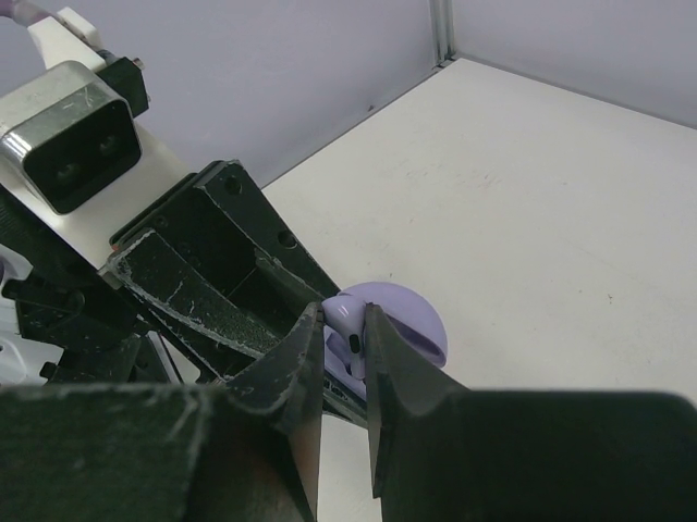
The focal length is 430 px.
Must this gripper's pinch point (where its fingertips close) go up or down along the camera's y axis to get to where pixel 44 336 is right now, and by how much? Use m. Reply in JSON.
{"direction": "down", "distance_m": 0.032}

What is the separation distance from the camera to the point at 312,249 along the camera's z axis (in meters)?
0.58

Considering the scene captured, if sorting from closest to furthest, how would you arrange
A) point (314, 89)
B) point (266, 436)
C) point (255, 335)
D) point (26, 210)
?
point (266, 436), point (255, 335), point (26, 210), point (314, 89)

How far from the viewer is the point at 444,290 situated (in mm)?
490

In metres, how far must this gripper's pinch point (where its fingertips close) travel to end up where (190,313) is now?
0.06

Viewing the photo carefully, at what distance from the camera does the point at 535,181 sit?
56.1 cm

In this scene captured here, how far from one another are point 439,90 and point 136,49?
0.48 m

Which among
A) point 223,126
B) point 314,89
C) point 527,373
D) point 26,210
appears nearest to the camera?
point 26,210

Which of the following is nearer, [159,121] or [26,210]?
[26,210]

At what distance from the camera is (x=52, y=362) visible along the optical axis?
1.171 feet

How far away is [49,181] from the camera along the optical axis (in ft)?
0.48

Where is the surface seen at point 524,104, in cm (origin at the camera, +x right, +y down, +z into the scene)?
(27.6, -25.2, 66.6)

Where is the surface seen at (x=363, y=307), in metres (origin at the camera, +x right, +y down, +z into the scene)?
(0.004, 0.015, 0.143)

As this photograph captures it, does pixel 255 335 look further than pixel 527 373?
No

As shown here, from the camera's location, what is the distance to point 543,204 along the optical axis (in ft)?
1.75

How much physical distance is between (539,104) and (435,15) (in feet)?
0.99

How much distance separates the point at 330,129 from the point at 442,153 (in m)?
0.27

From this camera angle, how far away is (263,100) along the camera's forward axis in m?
0.71

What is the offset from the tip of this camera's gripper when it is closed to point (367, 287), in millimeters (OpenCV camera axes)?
(8, -9, 1)

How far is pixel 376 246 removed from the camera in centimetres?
55.7

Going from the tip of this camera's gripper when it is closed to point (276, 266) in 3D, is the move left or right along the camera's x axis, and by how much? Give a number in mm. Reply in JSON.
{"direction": "left", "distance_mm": 31}

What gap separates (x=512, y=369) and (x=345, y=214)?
30.8cm

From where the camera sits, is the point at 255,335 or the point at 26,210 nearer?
the point at 255,335

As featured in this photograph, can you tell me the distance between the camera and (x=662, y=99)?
57.8cm

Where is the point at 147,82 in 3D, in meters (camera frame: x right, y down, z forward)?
(-0.285, -0.257, 0.592)

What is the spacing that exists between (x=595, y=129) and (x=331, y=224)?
15.57 inches

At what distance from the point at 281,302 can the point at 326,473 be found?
26.0 cm
